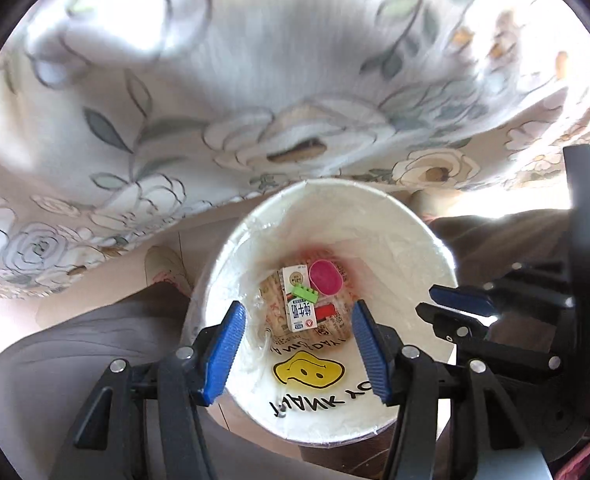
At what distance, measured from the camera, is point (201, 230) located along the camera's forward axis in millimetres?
473

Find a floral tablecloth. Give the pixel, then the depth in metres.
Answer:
(259, 105), 0.063 metres

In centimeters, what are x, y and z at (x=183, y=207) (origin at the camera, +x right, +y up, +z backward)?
(-7.8, 2.3, -15.2)

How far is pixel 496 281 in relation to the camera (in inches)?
4.48

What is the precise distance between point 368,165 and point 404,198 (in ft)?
1.251

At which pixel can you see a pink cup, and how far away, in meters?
[326, 277], 0.425 meters

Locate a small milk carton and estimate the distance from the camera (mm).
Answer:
(298,300), 418 mm

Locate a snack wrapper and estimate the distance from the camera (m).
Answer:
(333, 324), 0.415 m

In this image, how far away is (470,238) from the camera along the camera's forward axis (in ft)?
1.028

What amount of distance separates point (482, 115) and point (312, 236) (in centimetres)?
29.0

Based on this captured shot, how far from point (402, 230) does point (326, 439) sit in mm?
222

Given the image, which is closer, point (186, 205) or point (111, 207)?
point (111, 207)

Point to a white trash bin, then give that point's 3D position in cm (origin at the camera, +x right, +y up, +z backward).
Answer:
[423, 238], at (12.6, 0.3, -21.1)

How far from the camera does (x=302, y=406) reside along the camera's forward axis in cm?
21.3

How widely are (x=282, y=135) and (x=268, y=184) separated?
109 millimetres

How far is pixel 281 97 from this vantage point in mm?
62

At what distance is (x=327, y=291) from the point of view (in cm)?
41.7

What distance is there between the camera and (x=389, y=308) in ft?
1.079

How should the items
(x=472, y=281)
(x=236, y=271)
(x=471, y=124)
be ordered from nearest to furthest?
(x=471, y=124), (x=236, y=271), (x=472, y=281)

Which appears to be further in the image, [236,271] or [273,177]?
[236,271]

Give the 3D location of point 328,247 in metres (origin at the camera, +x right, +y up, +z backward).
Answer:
(0.057, -0.013, -0.403)

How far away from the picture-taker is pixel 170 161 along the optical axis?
0.090 meters
